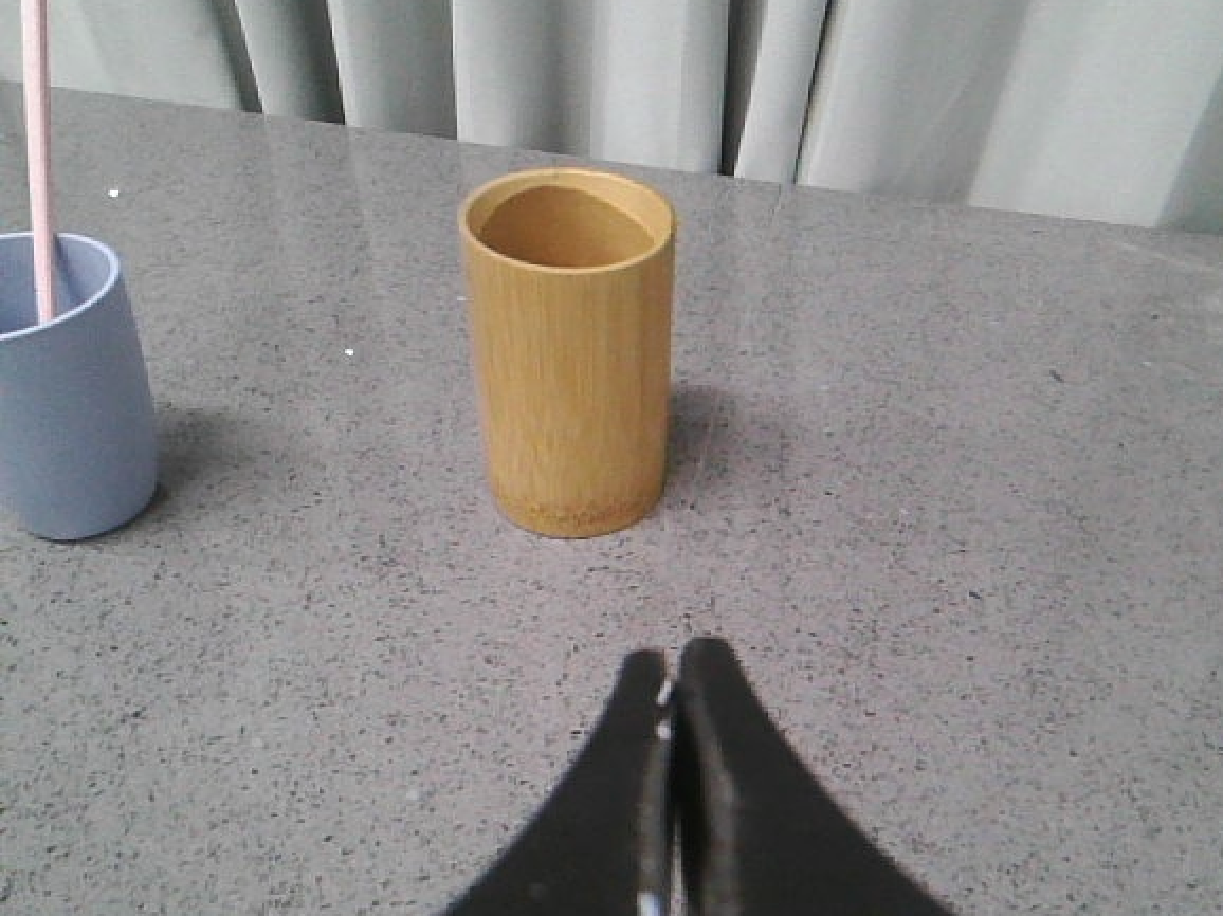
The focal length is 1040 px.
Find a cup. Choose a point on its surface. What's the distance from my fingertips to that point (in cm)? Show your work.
Where the fingertips would meet: at (697, 724), depth ≈ 11.7 cm
Cup: at (566, 246), depth ≈ 43.0 cm
Forward = object depth − fingertip depth = 43.0 − 11.7 = 31.3 cm
Right of the fingertips ≈ -4.6 cm
Down from the fingertips ≈ -11.1 cm
Total distance = √(forward² + right² + down²) = √(31.3² + (-4.6)² + (-11.1)²) = 33.5 cm
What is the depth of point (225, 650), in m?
0.38
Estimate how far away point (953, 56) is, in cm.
66.1
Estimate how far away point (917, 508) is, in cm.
45.8
